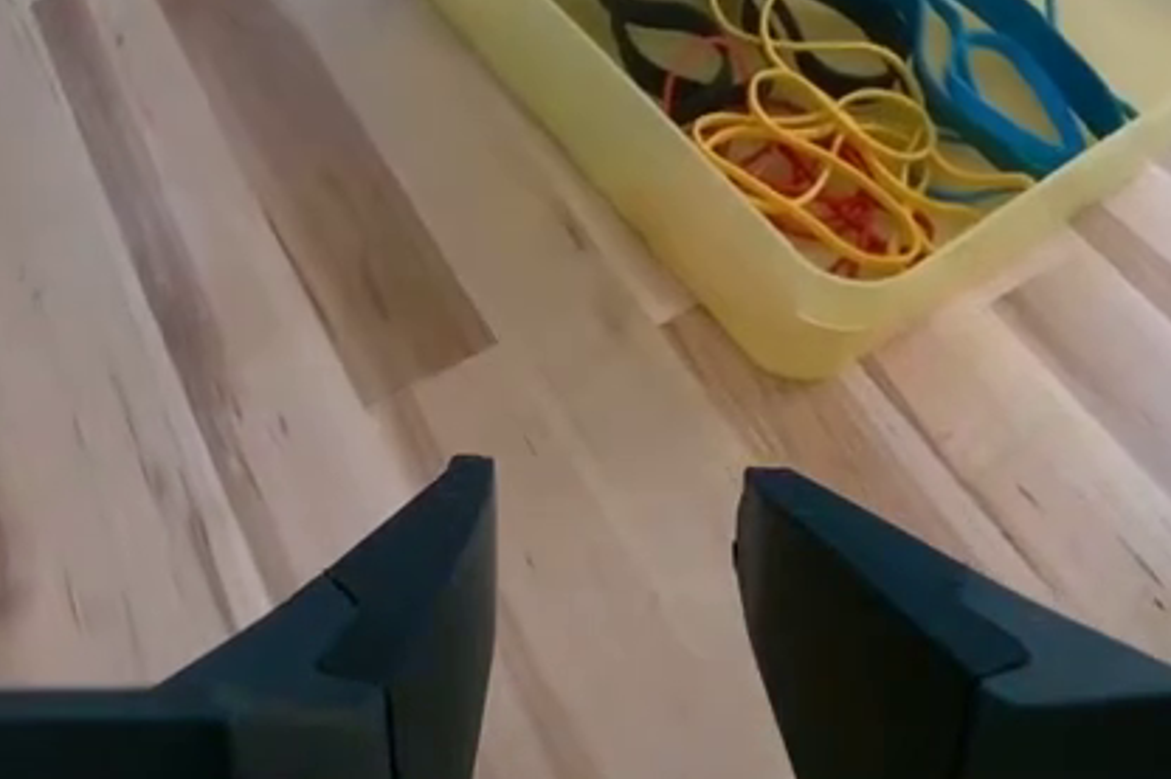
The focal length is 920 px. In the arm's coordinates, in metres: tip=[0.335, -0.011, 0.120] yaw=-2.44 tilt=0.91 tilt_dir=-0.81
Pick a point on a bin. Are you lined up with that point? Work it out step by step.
Bin: pixel (859, 288)
Spot straight below the gripper: (631, 700)
Gap right in the image ~ 0.055 m
Gap up in the image ~ 0.076 m
Image right, in the arm's axes = (cos(yaw), sin(yaw)) = (cos(-2.44), sin(-2.44)) = (-0.764, -0.645)
Image up, in the arm's axes = (-sin(yaw), cos(yaw)) = (0.645, -0.764)
Move = gap right * image right + gap up * image up = 0.055 * (-0.764, -0.645) + 0.076 * (0.645, -0.764) = (0.007, -0.094) m
Goal = tip + move = (0.335, -0.011) + (0.007, -0.094) = (0.342, -0.105) m
Distance to move = sqrt(0.007**2 + (-0.094)**2) = 0.094 m
Lined up (within 0.02 m)? 0.094 >= 0.02, so no
